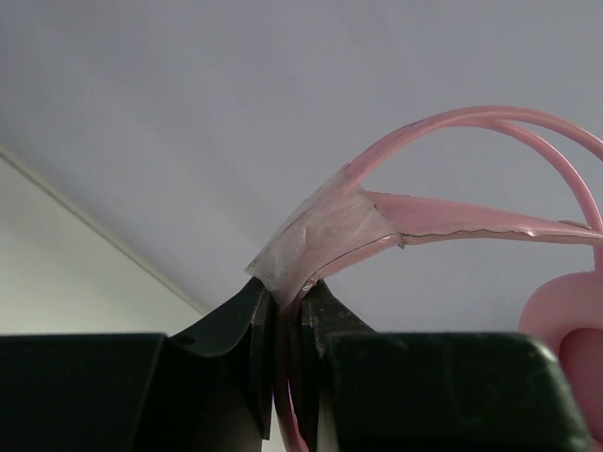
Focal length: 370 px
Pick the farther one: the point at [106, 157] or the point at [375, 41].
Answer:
the point at [106, 157]
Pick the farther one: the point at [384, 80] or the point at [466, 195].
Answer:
the point at [466, 195]
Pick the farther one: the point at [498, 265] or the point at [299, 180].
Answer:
the point at [498, 265]
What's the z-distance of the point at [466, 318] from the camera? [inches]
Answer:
35.3 inches
